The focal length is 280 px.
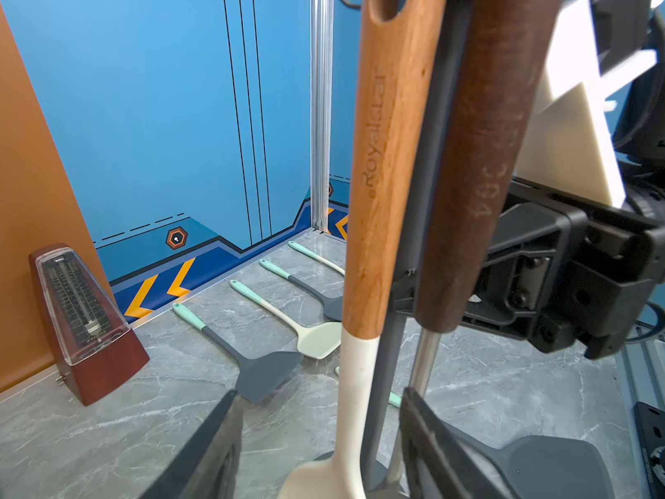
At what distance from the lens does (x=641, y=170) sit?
0.160 metres

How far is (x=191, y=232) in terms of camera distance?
1.968ft

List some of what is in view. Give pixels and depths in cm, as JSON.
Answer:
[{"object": "dark-handled utensil", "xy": [481, 172], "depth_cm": 7.4}]

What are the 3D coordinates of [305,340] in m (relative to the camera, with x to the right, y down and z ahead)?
(-0.048, 0.148, 0.487)

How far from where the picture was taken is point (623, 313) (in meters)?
0.123

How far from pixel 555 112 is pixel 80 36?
564mm

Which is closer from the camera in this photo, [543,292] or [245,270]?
[543,292]

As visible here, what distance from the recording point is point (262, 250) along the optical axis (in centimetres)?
78.6

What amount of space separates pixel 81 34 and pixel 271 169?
16.21 inches

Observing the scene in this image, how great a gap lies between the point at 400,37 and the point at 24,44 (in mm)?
525

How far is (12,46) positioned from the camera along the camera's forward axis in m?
0.327

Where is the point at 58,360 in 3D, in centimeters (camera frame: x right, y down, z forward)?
(-39.4, 15.0, 38.8)

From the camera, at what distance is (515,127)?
2.68 inches

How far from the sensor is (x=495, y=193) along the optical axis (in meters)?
0.076

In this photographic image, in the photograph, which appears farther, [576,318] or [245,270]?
[245,270]

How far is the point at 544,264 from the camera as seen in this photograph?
5.09 inches

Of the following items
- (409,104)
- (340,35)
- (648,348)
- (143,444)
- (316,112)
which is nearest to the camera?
(409,104)

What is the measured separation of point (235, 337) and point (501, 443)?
0.419 metres
